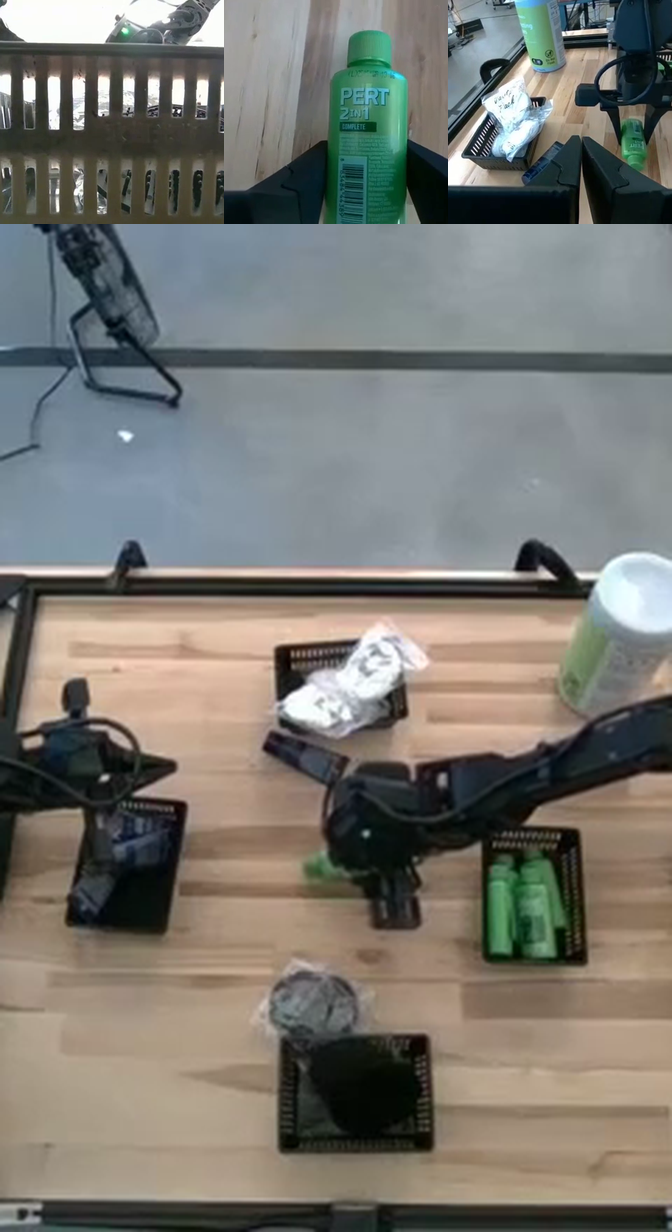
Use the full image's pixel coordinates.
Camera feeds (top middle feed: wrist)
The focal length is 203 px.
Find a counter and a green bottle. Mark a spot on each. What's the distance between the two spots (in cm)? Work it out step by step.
Counter: at (226, 93), depth ≈ 11.0 cm
Green bottle: at (367, 130), depth ≈ 8.4 cm
Offset in the image plane ≈ 7.7 cm
Depth offset = 11.0 - 8.4 = 2.6 cm
Distance = √(offset in the image plane² + depth offset²) = √(7.7² + 2.6²) = 8.1 cm
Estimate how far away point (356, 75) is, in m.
0.088
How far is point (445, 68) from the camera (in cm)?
11.8
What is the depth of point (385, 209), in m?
0.081
